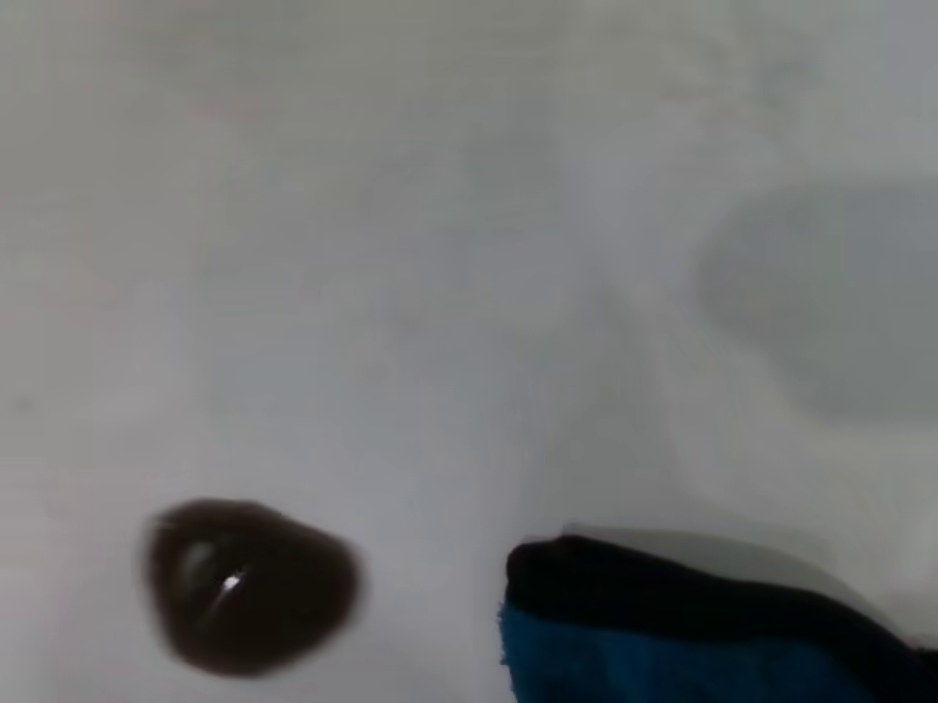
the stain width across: 4.7 centimeters.
